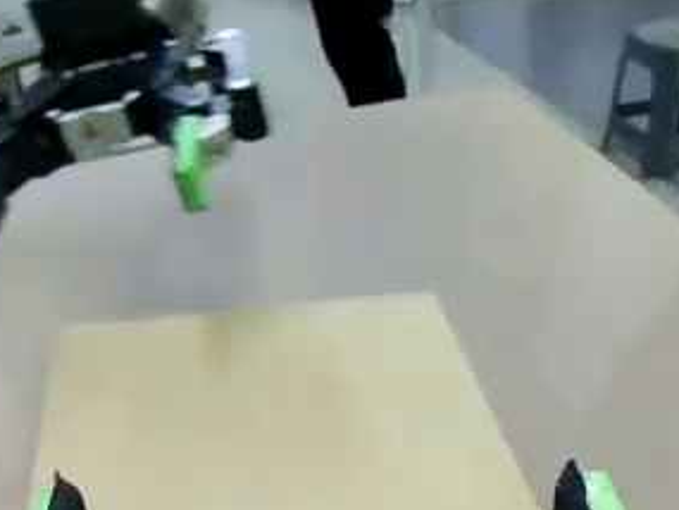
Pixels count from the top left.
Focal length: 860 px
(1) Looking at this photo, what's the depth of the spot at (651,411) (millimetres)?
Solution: roughly 452mm
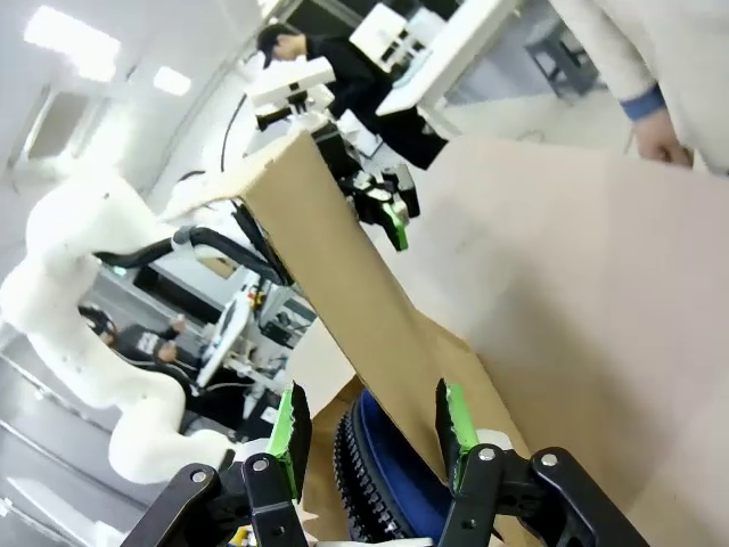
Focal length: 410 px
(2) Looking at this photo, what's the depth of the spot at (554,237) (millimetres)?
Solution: roughly 387mm
